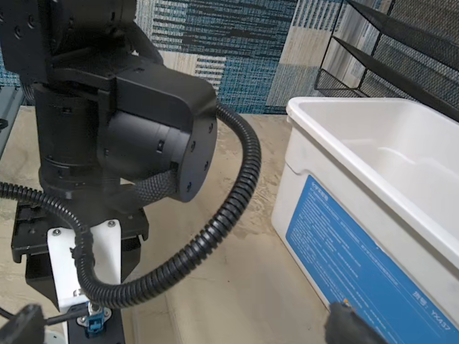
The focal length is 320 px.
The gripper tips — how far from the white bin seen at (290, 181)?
Estimated at 32.6 centimeters.
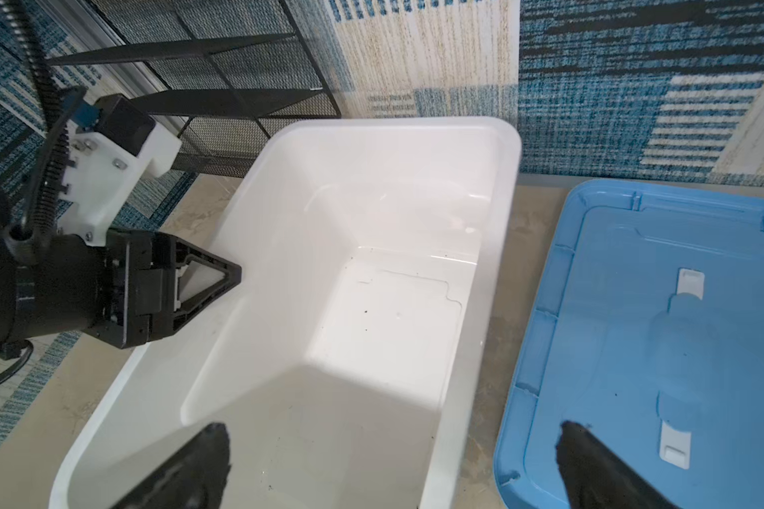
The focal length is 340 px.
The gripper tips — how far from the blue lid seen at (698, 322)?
Estimated at 34.0 centimeters.
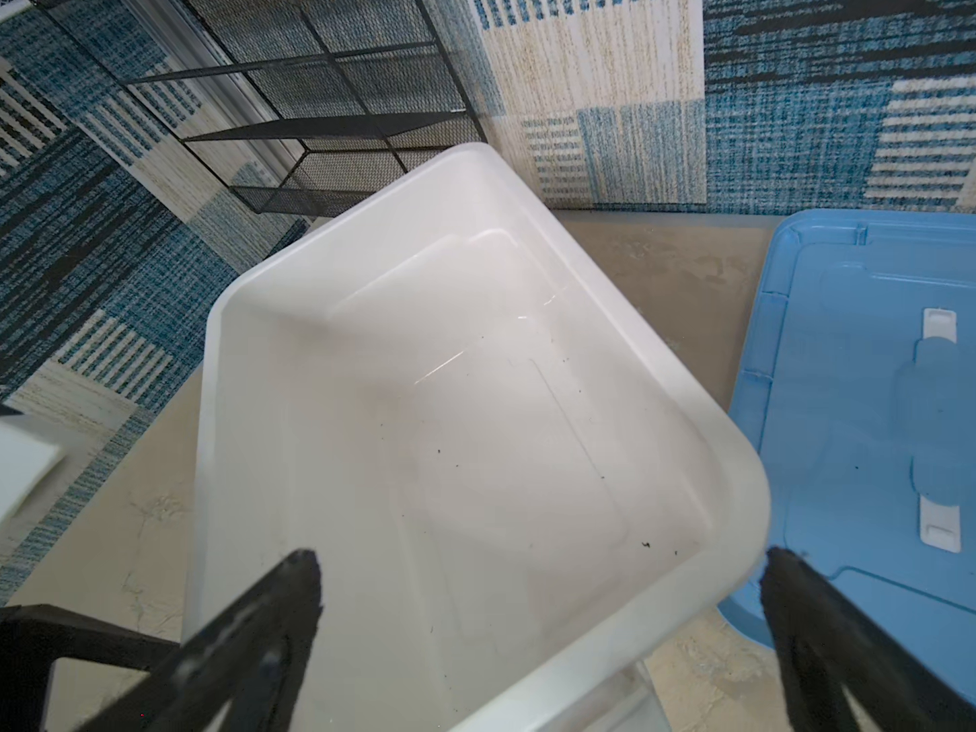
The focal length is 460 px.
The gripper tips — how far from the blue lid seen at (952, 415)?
Estimated at 33.8 centimeters.
